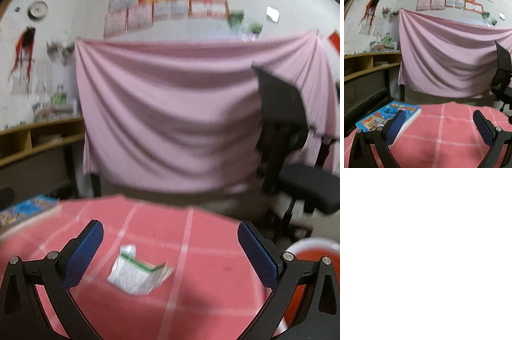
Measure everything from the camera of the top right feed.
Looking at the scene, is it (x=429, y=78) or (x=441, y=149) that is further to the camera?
(x=429, y=78)

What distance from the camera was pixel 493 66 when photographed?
79.3 cm

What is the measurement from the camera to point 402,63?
952 mm

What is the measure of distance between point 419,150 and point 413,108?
152 millimetres

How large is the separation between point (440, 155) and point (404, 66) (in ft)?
3.131

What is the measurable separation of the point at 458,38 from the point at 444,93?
26.60 inches

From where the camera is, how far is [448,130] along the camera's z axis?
0.194 meters

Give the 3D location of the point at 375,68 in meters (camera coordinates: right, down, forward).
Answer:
(-0.445, -0.130, 0.598)

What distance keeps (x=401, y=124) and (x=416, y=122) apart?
0.485ft

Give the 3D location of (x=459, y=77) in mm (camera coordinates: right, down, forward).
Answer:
(370, -80, 927)

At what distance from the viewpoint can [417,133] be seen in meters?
0.187

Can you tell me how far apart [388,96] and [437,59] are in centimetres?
95.9

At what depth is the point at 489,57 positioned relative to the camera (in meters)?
0.776

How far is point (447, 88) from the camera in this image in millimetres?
981

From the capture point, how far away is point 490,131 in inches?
2.05

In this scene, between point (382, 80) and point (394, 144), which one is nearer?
point (394, 144)

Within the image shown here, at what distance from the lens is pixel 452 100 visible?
3.521 ft

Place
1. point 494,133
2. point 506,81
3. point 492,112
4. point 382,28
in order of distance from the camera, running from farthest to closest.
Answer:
point 382,28, point 506,81, point 492,112, point 494,133

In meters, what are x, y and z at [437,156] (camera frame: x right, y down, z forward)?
(0.014, 0.146, 0.120)

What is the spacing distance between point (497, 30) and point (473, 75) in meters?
0.752

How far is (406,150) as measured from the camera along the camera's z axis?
13.4 cm

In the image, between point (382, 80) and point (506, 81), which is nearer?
point (506, 81)

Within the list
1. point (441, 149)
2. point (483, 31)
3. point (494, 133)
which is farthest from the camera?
point (483, 31)
